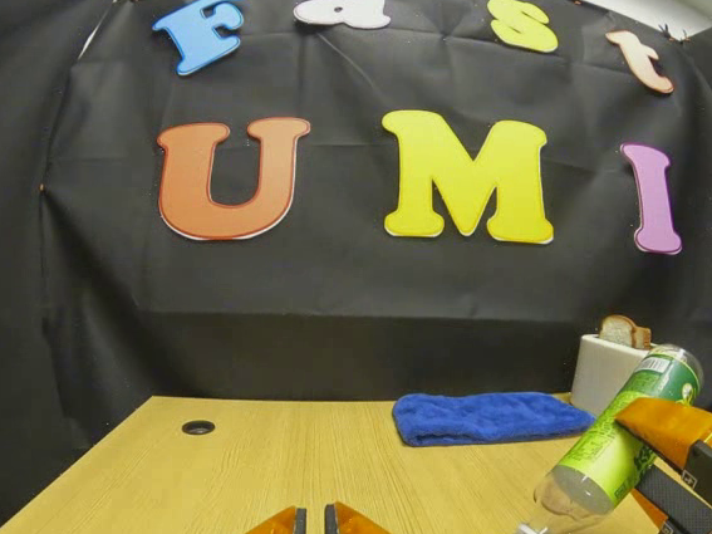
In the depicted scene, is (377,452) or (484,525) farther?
(377,452)

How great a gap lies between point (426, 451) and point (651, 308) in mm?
645

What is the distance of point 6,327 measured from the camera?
0.526 meters

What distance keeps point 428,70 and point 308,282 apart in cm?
59.0

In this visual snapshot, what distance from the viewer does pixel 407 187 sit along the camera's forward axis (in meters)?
0.746

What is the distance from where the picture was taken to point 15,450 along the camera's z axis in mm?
469

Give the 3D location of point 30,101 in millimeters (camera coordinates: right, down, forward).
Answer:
(-663, -468, 588)

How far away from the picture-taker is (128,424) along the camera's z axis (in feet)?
1.675

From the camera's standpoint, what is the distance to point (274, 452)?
0.466 meters

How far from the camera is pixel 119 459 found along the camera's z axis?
39.1 cm

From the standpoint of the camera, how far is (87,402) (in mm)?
639

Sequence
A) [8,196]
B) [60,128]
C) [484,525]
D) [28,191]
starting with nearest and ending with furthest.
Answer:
[484,525]
[8,196]
[28,191]
[60,128]

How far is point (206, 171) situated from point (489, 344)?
0.657 m

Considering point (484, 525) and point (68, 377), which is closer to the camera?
point (484, 525)

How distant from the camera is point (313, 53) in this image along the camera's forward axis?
0.800m

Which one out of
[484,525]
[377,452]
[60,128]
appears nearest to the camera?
[484,525]

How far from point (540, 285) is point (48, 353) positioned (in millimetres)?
981

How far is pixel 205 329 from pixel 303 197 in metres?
0.330

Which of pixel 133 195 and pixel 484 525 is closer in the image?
pixel 484 525

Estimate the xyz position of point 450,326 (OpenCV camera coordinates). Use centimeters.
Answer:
(17.0, 11.5, 70.0)

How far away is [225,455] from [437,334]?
42.9cm

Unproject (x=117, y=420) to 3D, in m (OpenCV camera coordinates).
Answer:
(-0.480, 0.332, 0.647)

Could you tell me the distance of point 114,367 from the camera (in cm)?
66.6
